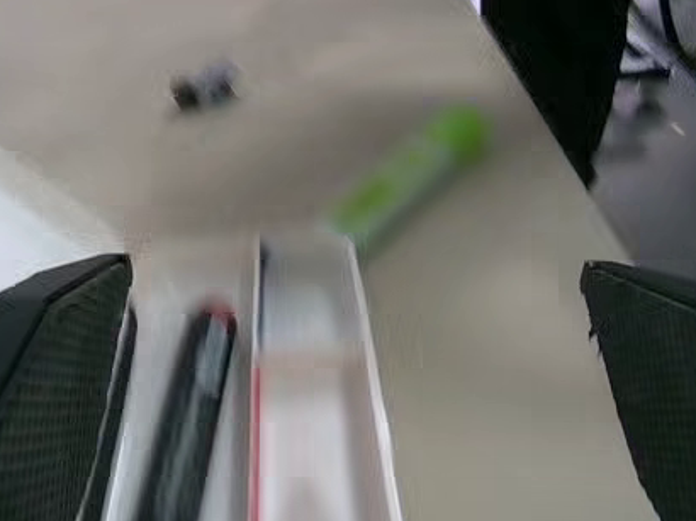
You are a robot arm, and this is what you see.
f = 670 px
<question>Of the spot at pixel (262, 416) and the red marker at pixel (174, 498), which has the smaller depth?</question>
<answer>The red marker at pixel (174, 498)</answer>
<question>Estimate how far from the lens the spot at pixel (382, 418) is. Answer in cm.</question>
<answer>20.6 cm</answer>
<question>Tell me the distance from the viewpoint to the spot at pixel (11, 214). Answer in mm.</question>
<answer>212 mm</answer>
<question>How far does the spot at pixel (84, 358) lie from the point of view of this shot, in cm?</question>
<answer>8.2 cm</answer>
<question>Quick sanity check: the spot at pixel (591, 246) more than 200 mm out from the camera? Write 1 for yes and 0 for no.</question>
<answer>1</answer>
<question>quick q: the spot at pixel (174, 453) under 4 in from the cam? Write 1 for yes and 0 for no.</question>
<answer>0</answer>
